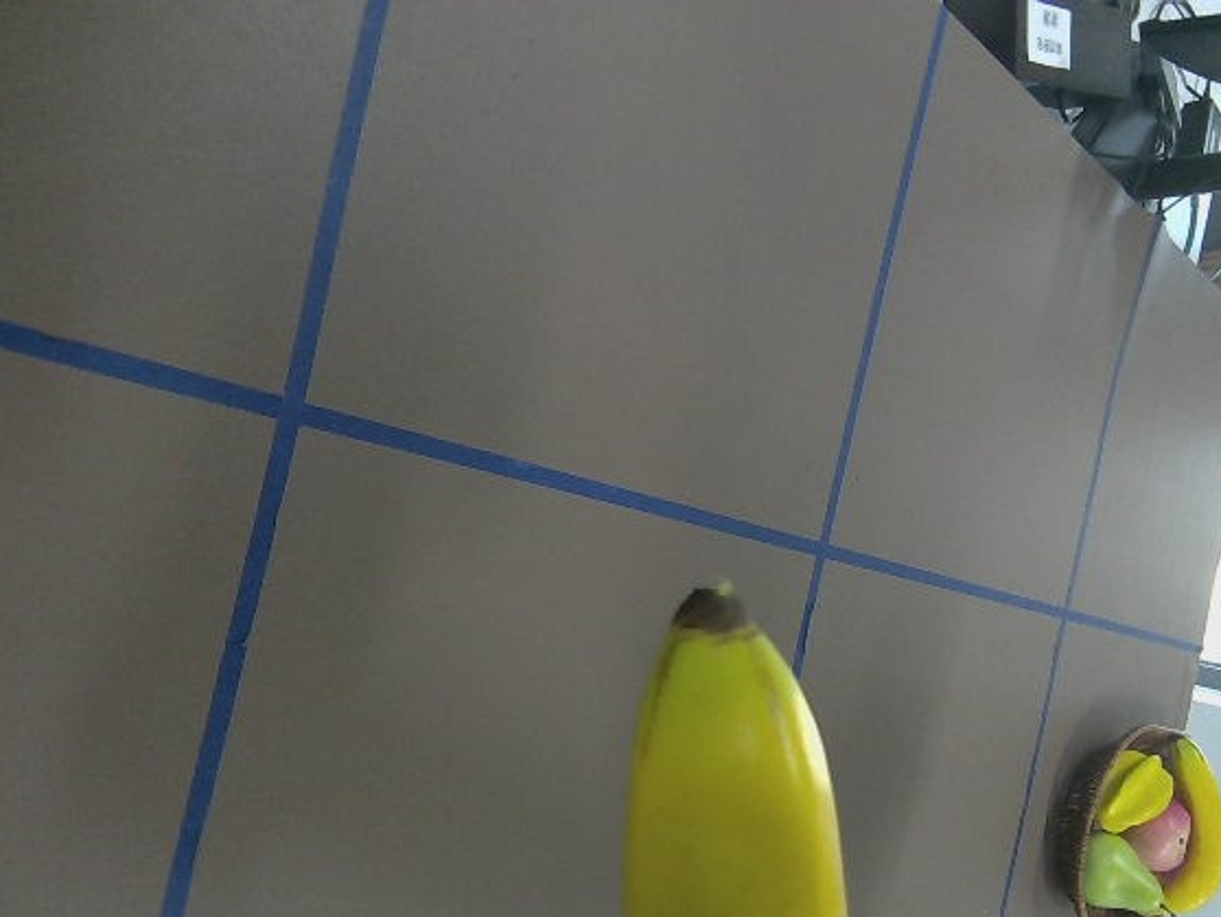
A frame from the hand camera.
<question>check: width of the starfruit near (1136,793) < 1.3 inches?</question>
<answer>No.</answer>
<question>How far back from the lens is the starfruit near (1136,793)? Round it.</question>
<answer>I'd estimate 102 centimeters.</answer>
